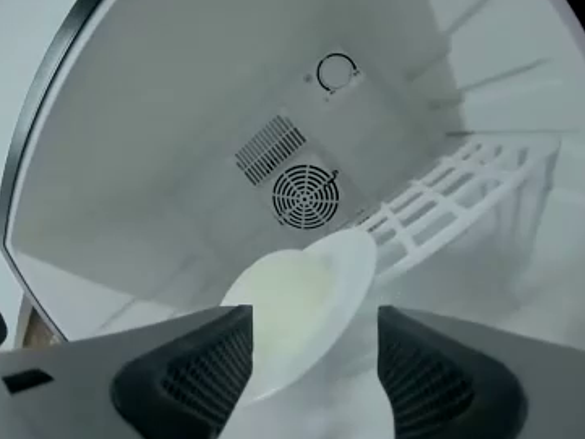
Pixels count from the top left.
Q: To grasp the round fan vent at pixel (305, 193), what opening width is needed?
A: Approx. 8.1 cm.
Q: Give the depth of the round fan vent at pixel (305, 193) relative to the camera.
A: Approx. 29.2 cm.
